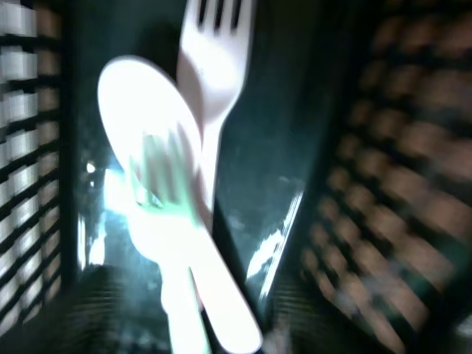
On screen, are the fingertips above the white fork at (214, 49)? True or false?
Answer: false
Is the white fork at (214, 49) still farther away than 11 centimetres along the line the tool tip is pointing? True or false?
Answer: false
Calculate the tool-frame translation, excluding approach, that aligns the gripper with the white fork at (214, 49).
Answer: 0.6 centimetres to the right / 6.4 centimetres up
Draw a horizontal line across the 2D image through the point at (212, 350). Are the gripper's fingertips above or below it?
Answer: above
